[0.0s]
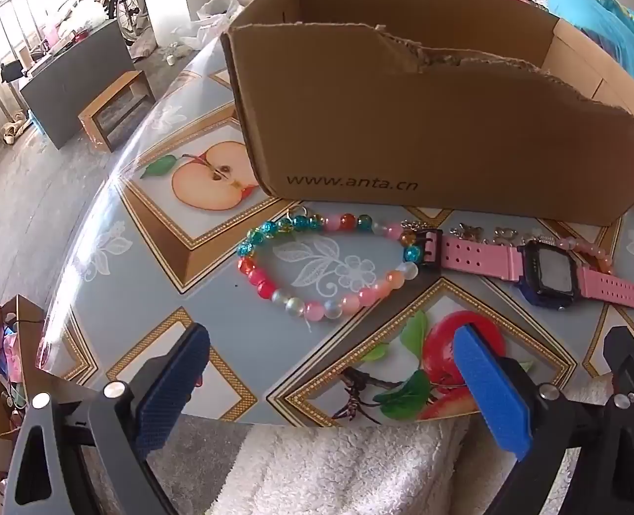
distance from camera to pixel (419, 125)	12.6 centimeters
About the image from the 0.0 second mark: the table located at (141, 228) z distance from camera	18.1 centimeters
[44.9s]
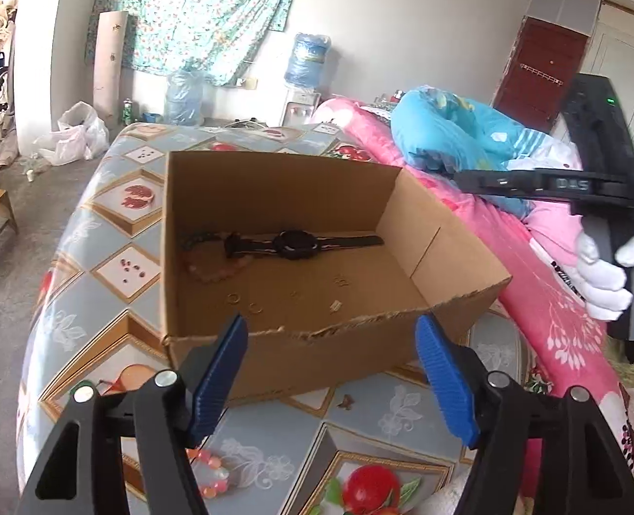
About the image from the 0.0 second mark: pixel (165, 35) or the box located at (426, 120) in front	the box located at (426, 120)
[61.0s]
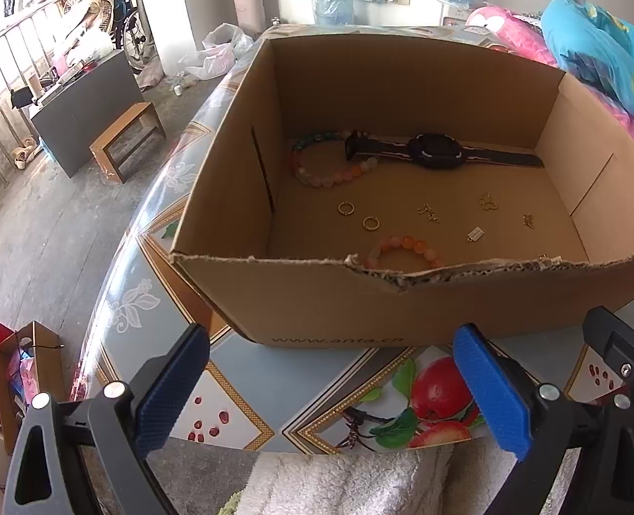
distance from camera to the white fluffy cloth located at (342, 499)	16.0 centimeters
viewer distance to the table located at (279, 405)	16.9 centimeters
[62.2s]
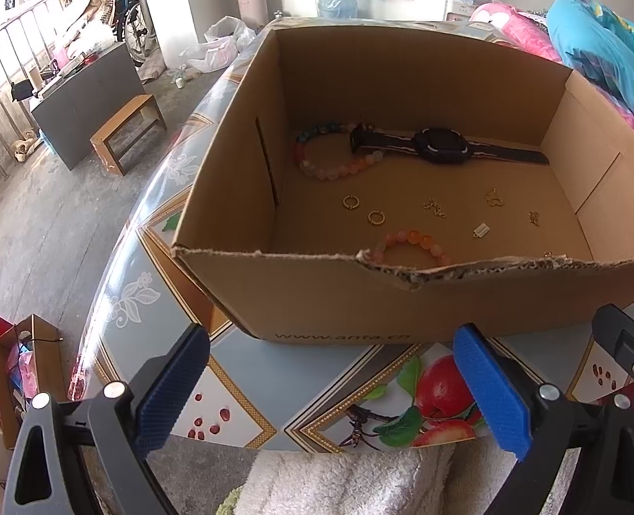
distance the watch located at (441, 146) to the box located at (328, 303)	20.6 centimeters
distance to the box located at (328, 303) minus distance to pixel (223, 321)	-7.9 centimeters
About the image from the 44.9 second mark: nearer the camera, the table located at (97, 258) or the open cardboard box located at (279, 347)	the open cardboard box
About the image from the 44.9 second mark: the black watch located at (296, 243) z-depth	36.2 centimeters
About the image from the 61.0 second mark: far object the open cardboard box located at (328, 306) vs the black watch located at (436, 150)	the black watch
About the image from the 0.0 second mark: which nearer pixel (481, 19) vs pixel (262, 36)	pixel (262, 36)
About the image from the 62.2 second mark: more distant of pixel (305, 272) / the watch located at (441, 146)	the watch located at (441, 146)
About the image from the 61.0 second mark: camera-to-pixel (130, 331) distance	19.5 centimeters
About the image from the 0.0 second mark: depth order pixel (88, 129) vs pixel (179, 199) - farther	pixel (88, 129)
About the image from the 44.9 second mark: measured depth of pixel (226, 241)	33.5 centimeters
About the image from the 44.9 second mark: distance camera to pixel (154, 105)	170.9 centimeters
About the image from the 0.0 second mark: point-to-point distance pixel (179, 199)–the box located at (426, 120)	16.3 centimeters
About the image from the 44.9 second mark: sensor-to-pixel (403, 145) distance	61.8 centimeters
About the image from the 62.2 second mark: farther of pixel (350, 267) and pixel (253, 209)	pixel (253, 209)
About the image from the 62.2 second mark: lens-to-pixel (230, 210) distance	13.6 centimeters
